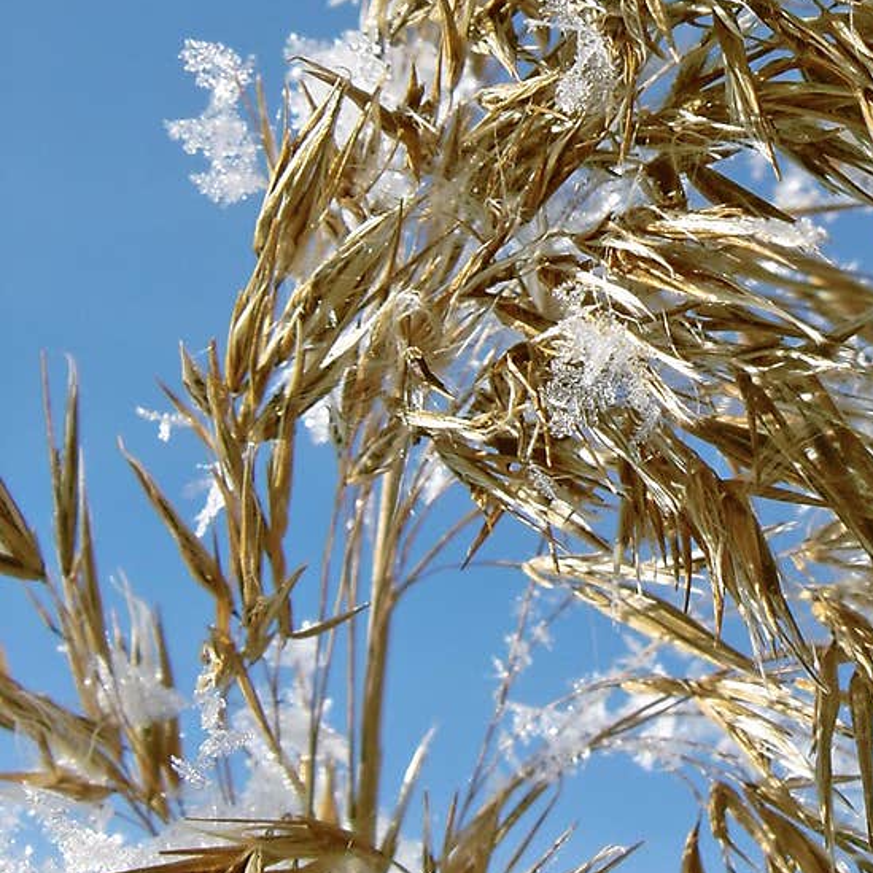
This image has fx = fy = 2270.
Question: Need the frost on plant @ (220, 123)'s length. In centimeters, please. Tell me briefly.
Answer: End to end, the frost on plant @ (220, 123) spans about 1.5 centimeters.

